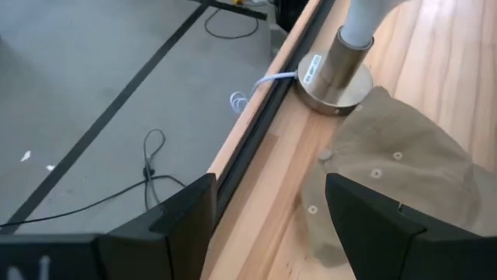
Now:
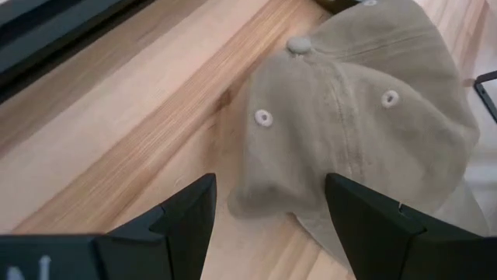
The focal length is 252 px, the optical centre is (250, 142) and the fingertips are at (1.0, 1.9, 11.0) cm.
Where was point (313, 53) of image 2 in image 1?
[336, 154]
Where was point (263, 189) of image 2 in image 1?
[321, 247]
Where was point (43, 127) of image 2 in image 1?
[225, 245]
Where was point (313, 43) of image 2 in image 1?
[334, 147]
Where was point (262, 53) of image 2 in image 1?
[306, 170]
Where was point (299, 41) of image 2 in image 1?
[325, 152]
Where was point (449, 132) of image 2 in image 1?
[427, 177]
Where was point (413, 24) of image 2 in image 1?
[385, 113]
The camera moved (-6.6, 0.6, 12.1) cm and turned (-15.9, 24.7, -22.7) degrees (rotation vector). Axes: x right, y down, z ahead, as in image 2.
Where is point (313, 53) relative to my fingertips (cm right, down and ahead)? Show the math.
Match in image 1: (336, 154)
Lens distortion: small
With the camera's turn undone = (336, 154) rotated by (15.9, -24.7, 22.7) degrees = (230, 95)
Disparity in x = 230 - 313 = -83 px
Pixels from centre = 230 - 250 = -20 px
Depth = (focal length × move right - pixels from centre × move ahead) / disparity = (252 × (-6.6) - (-20) × 12.1) / (-83) = (-1663.2 - (-242)) / (-83) = -1421.2 / (-83) = 17.1 cm
Right of the camera = (x - centre x) × depth / focal length = (313 - 250) × 17.1 / 252 = 4.3 cm
Down from the camera = (y - centre y) × depth / focal length = (53 - 142) × 17.1 / 252 = -6.0 cm
From the fingertips = (right, down, depth) - fingertips = (4.3, -6.0, 17.1) - (1.0, 1.9, 11.0) = (3.3, -7.9, 6.1) cm
Between the fingers? no
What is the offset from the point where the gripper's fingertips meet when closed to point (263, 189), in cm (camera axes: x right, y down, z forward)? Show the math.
Match in image 1: (321, 247)
Lens distortion: small
With the camera's turn undone = (321, 247) rotated by (15.9, -24.7, 22.7) degrees = (182, 169)
Disparity in x = 182 - 263 = -81 px
Pixels from centre = 182 - 250 = -68 px
Depth = (focal length × move right - pixels from centre × move ahead) / disparity = (252 × (-6.6) - (-68) × 12.1) / (-81) = (-1663.2 - (-822.8)) / (-81) = -840.4 / (-81) = 10.4 cm
Right of the camera = (x - centre x) × depth / focal length = (263 - 250) × 10.4 / 252 = 0.5 cm
Down from the camera = (y - centre y) × depth / focal length = (189 - 142) × 10.4 / 252 = 1.9 cm
From the fingertips = (right, down, depth) - fingertips = (0.5, 1.9, 10.4) - (1.0, 1.9, 11.0) = (-0.5, 0.0, -0.6) cm
Between the fingers? yes
